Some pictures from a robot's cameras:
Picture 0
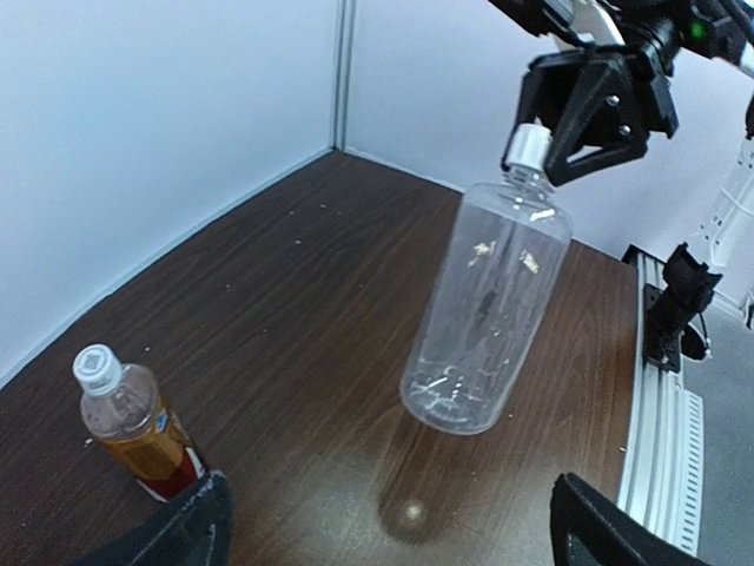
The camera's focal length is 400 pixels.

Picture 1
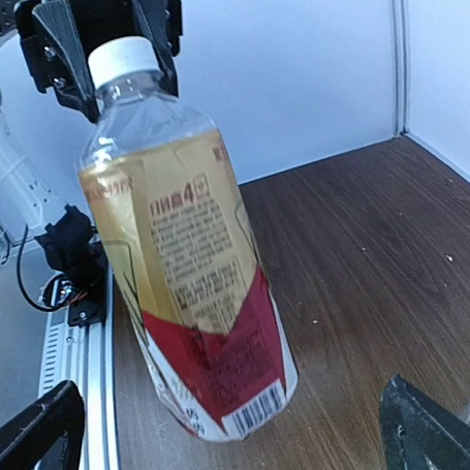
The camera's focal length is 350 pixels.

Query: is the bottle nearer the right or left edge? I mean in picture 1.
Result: left
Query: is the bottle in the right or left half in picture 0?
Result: right
